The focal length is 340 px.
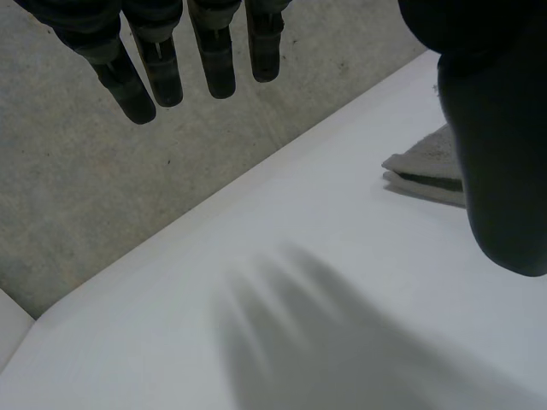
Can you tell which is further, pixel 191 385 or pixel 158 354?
pixel 158 354

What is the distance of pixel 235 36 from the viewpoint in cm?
63.5

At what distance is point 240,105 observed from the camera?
66.2 centimetres

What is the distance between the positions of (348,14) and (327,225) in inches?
23.37

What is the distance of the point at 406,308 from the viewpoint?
18.1 centimetres

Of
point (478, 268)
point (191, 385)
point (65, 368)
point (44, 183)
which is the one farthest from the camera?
point (44, 183)

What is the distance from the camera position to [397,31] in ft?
2.46

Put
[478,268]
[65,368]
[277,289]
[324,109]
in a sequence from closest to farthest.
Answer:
[478,268], [277,289], [65,368], [324,109]

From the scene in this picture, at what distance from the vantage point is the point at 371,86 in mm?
754

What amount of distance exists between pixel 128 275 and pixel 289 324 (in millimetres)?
365

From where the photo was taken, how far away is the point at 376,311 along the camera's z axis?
18.9 centimetres

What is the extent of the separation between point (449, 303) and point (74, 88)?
63.1 cm

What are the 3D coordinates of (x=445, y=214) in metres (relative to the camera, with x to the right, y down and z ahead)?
(0.119, 0.005, 0.233)

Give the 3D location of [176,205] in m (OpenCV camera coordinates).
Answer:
(-0.191, -0.005, 0.654)

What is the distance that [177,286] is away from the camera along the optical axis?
0.36m

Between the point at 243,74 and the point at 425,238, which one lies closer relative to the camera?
the point at 425,238

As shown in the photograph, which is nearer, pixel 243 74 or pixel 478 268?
pixel 478 268

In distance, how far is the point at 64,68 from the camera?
55.1 cm

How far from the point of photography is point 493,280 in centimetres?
16.8

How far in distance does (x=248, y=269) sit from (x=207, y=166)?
1.287 ft

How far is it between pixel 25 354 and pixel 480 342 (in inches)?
21.32

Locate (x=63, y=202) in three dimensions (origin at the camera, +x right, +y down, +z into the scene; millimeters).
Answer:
(-371, -10, 587)

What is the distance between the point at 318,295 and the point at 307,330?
0.101 feet
